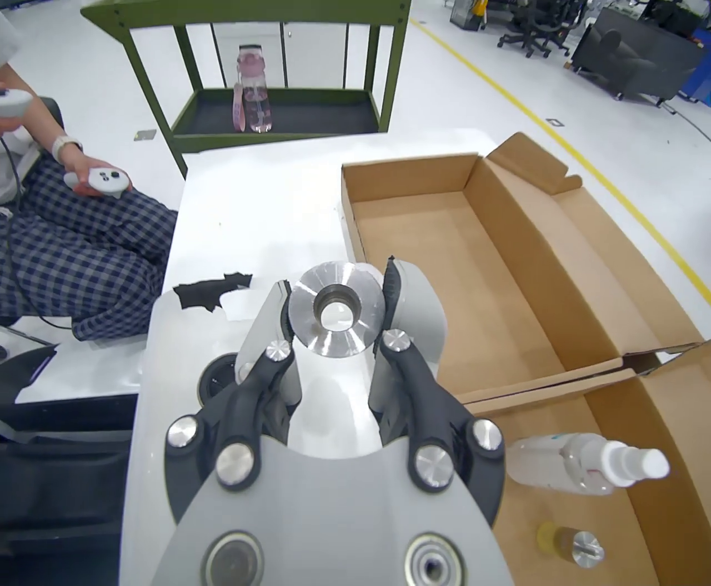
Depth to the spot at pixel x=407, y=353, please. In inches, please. The camera is 3.4 inches from the spot at pixel x=407, y=353.
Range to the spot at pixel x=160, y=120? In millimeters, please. That's 707 millimeters.
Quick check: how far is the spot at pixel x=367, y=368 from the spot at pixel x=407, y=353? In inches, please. It's about 8.4 inches.
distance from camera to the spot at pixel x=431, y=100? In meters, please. Maybe 1.901 meters.
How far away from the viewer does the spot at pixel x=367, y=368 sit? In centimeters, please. About 28.9 centimeters from the camera.
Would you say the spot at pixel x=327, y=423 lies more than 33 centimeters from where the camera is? No
